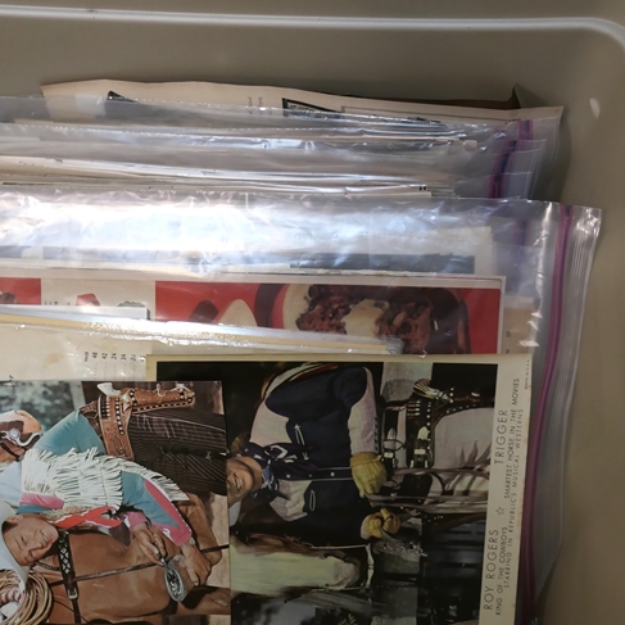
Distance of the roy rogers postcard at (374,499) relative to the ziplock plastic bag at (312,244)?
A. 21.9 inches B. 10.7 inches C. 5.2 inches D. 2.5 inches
C
